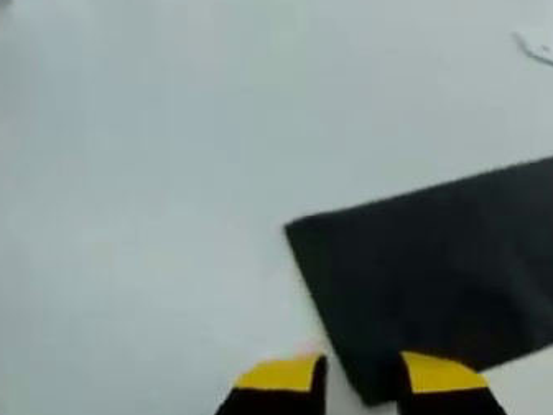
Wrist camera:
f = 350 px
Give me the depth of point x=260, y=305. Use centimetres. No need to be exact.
14 cm
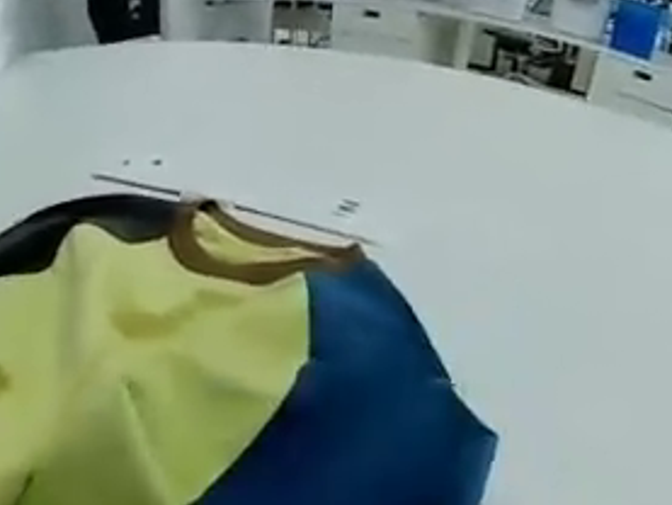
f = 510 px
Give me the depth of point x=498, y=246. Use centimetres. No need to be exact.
35 cm
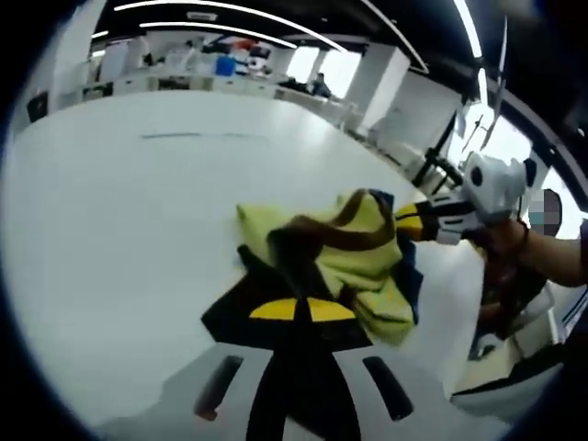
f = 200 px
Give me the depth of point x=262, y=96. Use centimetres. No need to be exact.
199 cm
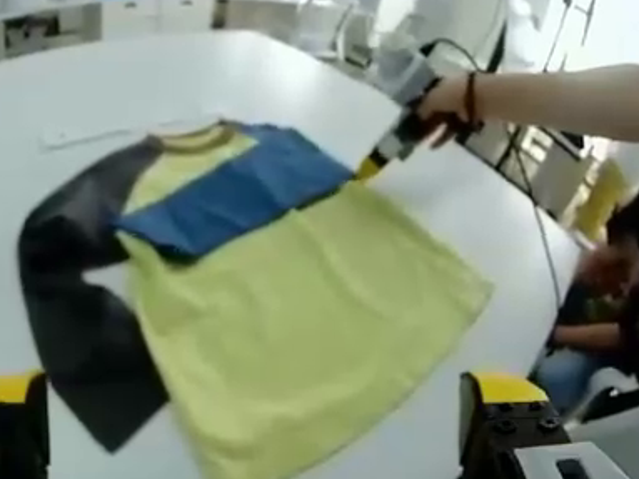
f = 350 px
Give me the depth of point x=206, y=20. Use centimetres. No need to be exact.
210 cm
